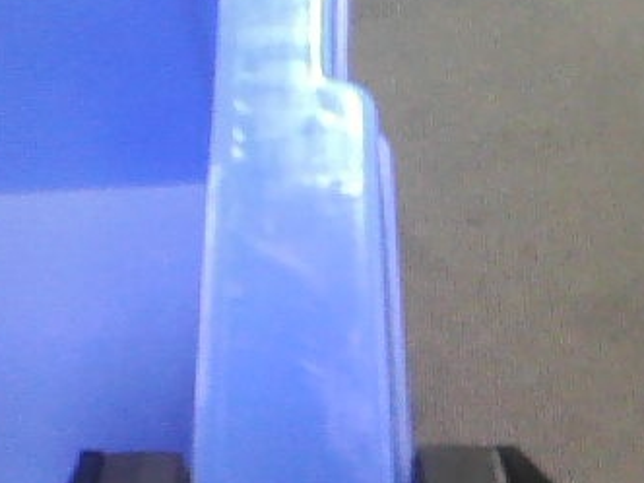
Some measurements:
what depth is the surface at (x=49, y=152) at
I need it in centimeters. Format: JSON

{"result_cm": 31.9}

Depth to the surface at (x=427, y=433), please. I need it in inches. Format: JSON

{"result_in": 17.0}

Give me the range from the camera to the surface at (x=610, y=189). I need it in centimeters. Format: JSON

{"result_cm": 62.3}

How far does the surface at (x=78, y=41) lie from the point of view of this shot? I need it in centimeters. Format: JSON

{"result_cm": 27.9}

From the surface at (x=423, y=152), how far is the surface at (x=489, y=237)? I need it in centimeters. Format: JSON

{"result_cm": 8.2}

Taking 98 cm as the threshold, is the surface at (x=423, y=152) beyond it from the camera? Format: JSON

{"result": false}

